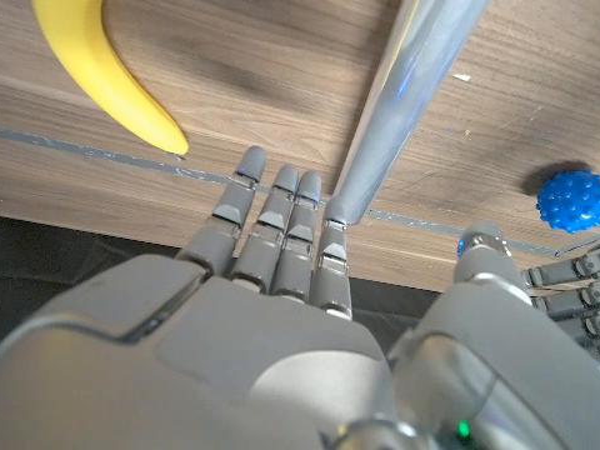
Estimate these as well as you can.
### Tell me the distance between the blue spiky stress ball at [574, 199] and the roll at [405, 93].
0.214 m

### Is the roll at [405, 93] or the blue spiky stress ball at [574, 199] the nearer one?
The roll

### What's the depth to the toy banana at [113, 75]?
0.221 m

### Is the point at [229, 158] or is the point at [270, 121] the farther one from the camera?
The point at [229, 158]

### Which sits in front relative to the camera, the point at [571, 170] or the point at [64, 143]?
The point at [571, 170]

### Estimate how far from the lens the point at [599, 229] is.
0.351 m

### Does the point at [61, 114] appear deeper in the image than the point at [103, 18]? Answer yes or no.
Yes

